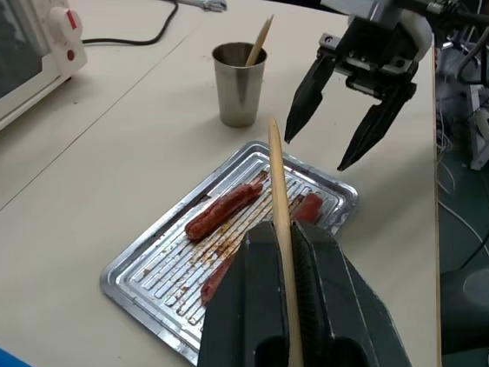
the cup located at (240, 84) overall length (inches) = 4.0
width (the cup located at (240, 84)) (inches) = 2.1
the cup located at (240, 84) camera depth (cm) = 39.0
